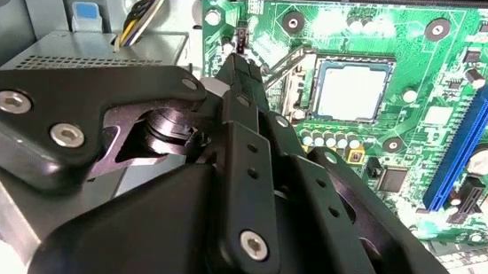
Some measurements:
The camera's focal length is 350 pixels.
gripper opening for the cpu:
0.040 m
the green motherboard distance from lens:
0.185 m
